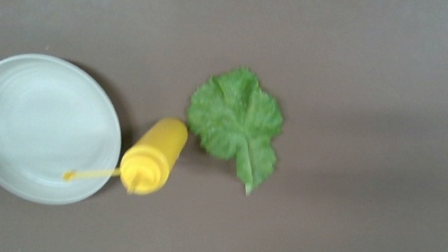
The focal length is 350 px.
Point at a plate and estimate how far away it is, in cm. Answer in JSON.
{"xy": [41, 120], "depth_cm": 46.2}
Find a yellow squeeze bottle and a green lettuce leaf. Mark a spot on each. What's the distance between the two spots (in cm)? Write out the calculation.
Yellow squeeze bottle: pixel (146, 163), depth ≈ 32.7 cm
Green lettuce leaf: pixel (234, 117), depth ≈ 45.6 cm
Difference across the image ≈ 9.3 cm
Depth difference = 45.6 - 32.7 = 12.9 cm
Distance = √(difference across the image² + depth difference²) = √(9.3² + 12.9²) = 15.9 cm
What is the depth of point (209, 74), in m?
0.454
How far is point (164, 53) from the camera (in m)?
0.445
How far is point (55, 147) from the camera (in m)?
0.473
